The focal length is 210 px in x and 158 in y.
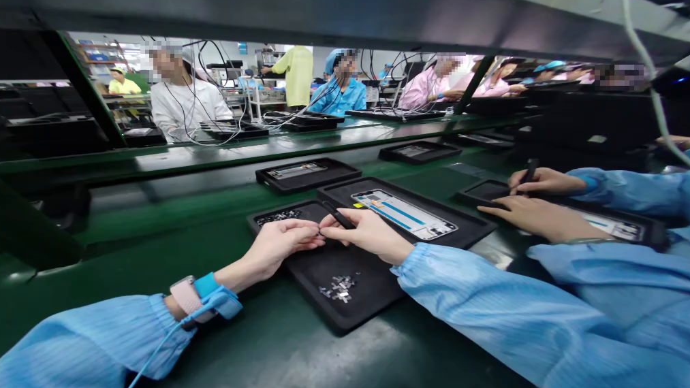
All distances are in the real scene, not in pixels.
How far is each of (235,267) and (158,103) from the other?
4.905 ft

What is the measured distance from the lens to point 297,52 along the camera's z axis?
2.689 meters

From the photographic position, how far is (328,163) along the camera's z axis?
0.642 meters

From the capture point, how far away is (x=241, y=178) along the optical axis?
54.0 cm

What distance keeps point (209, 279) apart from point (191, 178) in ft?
1.590

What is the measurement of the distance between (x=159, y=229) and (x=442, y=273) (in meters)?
0.397

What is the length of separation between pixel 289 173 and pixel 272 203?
0.165 metres

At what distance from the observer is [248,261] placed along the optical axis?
19.0 centimetres

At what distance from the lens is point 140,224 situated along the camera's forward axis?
29.0 cm

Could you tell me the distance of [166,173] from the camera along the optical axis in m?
0.524

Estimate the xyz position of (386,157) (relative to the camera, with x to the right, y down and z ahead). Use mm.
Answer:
(126, -158, 768)

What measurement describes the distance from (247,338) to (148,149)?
927mm

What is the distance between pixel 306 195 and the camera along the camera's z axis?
1.570 feet

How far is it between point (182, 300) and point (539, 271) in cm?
46.2

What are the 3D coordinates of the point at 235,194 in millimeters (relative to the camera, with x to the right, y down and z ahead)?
(-252, 0, 452)

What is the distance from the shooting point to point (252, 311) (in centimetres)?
20.5

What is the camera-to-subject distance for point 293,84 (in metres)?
2.865

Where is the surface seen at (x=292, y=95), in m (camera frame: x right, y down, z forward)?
(-0.692, -1.711, 2.808)
